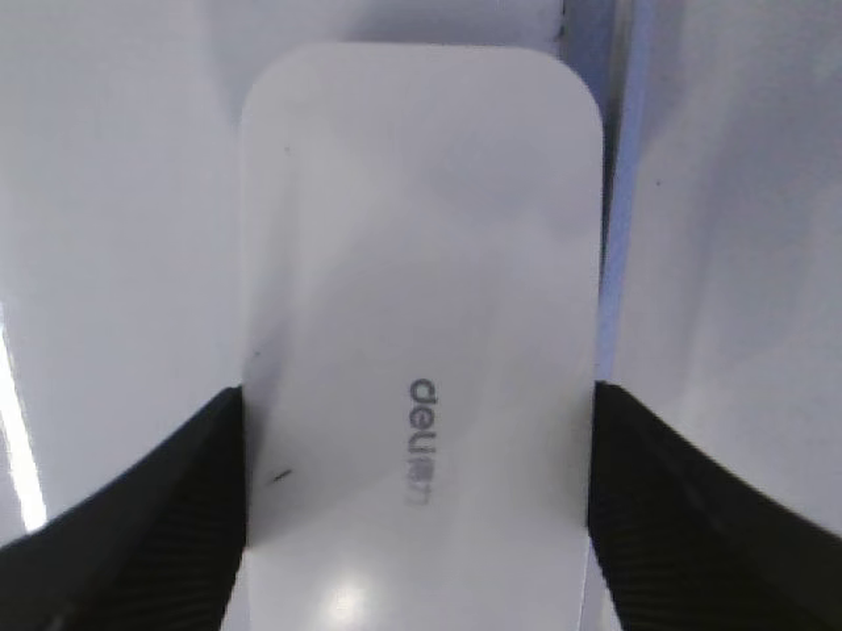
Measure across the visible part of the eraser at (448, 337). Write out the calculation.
Actual span ≈ 5.8 cm
Edge pixels: (247, 337), (595, 337)
Span in the image = 595 − 247 = 348 px
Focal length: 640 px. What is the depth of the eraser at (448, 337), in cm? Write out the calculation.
Distance from the camera = focal length × actual span ÷ span in the image = 640 × 5.8 ÷ 348 = 10.7 cm
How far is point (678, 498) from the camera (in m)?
0.083
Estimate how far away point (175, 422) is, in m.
0.171
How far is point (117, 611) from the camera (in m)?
0.067
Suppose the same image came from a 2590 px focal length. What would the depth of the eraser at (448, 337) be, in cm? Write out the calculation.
Distance from the camera = focal length × actual span ÷ span in the image = 2590 × 5.8 ÷ 348 = 43.2 cm
